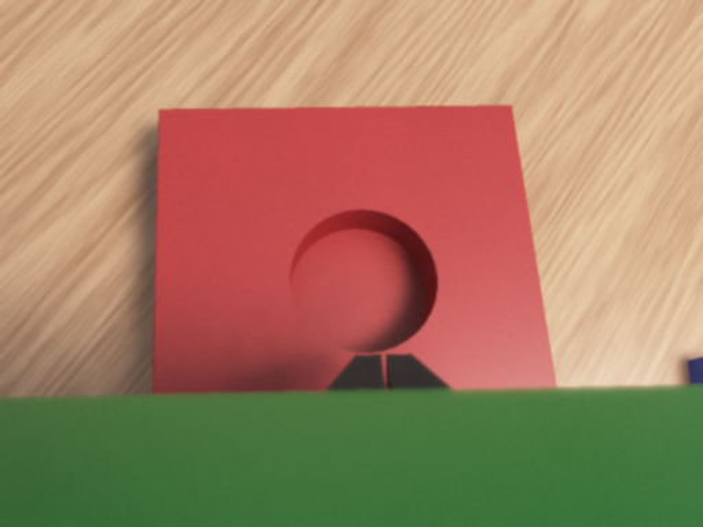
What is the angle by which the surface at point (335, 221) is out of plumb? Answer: 1°.
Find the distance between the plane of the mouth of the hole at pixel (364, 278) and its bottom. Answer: 2 cm.
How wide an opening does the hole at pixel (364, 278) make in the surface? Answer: 4 cm.
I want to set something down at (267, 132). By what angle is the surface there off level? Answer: 0°.
